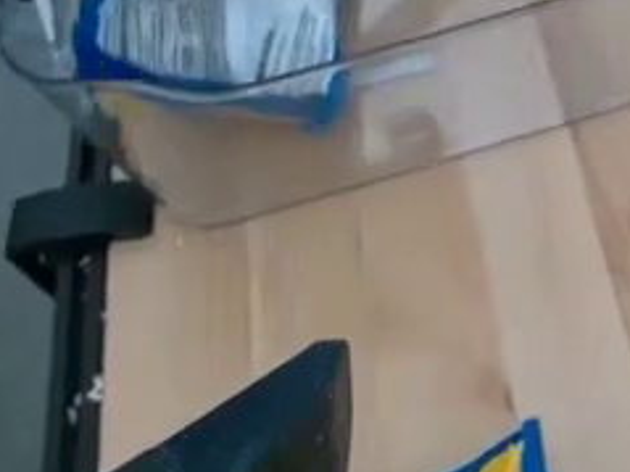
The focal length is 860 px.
| the point at (135,30) or the point at (85,283) farther away | the point at (85,283) |
| lens-to-point at (32,233) distance | 15 in |
| viewer distance to the point at (417,112) | 14 in |
